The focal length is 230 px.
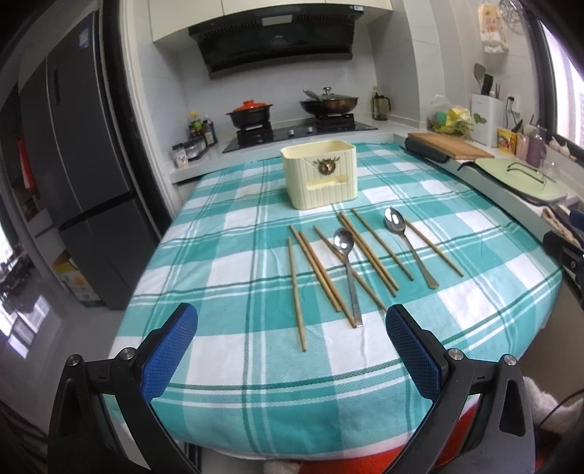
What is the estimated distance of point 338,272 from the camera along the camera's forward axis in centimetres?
33.6

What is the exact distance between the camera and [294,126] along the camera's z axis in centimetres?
128.6

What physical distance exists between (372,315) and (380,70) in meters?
1.513

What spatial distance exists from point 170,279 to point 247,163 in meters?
0.647

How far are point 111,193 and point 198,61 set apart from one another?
0.968 meters

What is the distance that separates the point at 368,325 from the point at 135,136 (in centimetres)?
100.2

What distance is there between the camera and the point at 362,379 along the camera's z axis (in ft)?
0.645

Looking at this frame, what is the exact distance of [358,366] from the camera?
210mm

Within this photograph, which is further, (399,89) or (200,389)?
(399,89)

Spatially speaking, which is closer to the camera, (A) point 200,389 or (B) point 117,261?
(A) point 200,389

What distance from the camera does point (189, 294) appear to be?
34.4cm

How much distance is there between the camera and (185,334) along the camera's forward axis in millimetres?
95

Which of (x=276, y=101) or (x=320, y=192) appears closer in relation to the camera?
(x=320, y=192)

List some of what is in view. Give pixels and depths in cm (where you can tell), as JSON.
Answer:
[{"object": "fridge", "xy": [84, 164]}, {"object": "red-lidded pot", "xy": [250, 113], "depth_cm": 97.1}, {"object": "teal checked tablecloth", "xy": [226, 255], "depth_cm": 41.6}, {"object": "cream utensil holder", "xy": [319, 175], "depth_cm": 46.7}, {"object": "wok", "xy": [329, 102], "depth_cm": 92.1}]

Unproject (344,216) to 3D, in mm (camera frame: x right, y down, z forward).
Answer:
(115, -54, 464)

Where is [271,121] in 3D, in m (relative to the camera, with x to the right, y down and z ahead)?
(-0.122, -0.775, 1.309)

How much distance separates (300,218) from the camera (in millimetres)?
481

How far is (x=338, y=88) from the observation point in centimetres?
119.8
